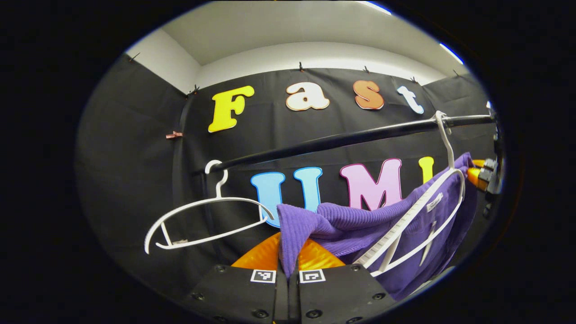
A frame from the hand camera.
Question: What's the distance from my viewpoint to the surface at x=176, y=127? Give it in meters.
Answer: 0.749 m

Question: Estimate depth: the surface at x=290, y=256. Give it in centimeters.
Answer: 8.3 cm

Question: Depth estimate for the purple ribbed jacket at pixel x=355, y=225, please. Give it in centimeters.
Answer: 13.7 cm

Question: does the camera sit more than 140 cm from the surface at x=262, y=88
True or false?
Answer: False

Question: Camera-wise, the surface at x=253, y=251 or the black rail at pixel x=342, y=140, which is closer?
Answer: The surface at x=253, y=251

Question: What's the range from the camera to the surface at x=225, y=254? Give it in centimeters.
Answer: 50.7 cm

